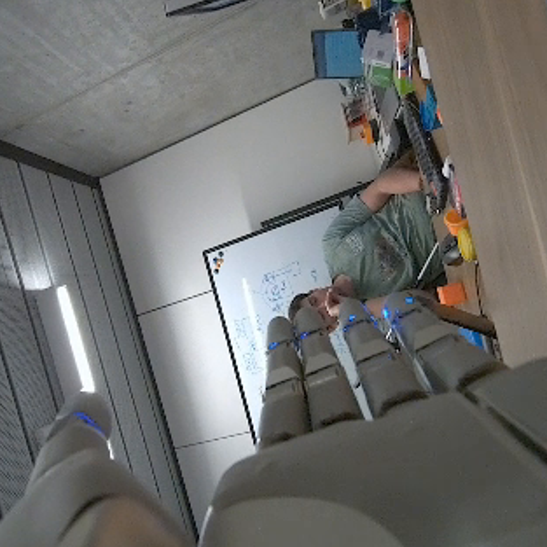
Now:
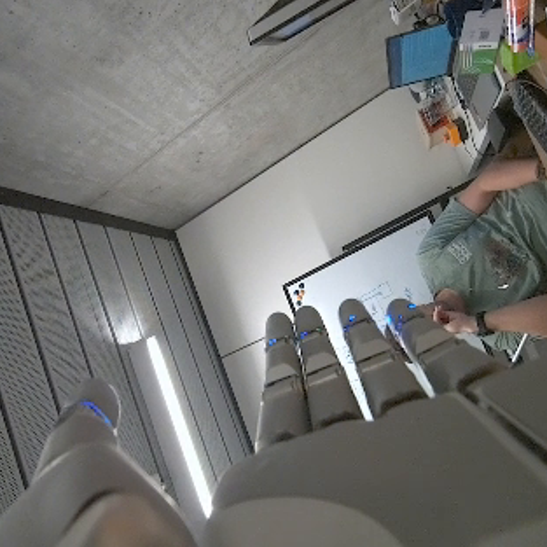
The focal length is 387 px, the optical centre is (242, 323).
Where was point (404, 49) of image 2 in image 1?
[327, 46]
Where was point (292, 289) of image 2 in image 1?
[212, 256]
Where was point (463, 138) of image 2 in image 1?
[375, 139]
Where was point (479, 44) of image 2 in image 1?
[376, 62]
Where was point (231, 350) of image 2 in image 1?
[148, 309]
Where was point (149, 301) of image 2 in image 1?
[63, 249]
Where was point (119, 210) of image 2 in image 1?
[36, 148]
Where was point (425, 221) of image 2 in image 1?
[336, 209]
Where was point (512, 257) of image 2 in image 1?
[395, 254]
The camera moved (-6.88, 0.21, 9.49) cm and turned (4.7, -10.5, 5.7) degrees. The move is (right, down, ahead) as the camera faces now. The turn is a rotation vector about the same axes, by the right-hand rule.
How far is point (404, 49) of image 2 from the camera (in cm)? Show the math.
In image 1: (327, 46)
Lens distortion: small, but non-square pixels can throw off triangulation
Estimated depth ≈ 135.5 cm
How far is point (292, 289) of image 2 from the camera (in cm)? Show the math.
In image 1: (212, 256)
Lens distortion: small
Corrected for the turn = (212, 256) rotated by (-4.7, 10.5, -5.7) degrees = (278, 288)
Shift in x = 278 - 292 = -14 px
Pixels from centre = 278 - 242 = 36 px
Depth = (focal length * move right - pixels from centre * move ahead) / shift = (387 * (-6.88) - 36 * 9.49) / (-14) = (-2662.56 - 341.64) / (-14) = -3004.2 / (-14) = 214.6 cm
